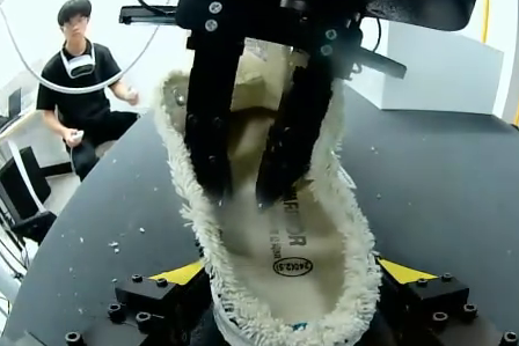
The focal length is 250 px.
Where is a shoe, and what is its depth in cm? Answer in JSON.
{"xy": [291, 267], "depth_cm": 10.5}
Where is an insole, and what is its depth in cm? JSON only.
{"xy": [284, 245], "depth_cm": 11.7}
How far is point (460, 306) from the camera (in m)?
0.061
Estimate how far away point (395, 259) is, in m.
0.131
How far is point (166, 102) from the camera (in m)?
0.108
